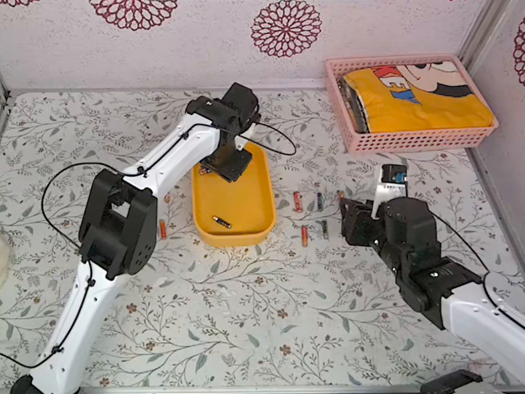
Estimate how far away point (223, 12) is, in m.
1.116
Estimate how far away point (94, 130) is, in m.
1.168
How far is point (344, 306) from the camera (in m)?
0.888
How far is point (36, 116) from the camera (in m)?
1.195
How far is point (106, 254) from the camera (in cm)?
64.4
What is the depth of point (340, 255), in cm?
95.4
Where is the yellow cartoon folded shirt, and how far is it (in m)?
(414, 96), 1.132 m
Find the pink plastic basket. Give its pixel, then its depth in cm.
(384, 102), 109.1 cm
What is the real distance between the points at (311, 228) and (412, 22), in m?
0.567
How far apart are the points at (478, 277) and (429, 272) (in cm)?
5.8
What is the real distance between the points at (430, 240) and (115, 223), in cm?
43.6
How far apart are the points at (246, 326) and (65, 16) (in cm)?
78.5
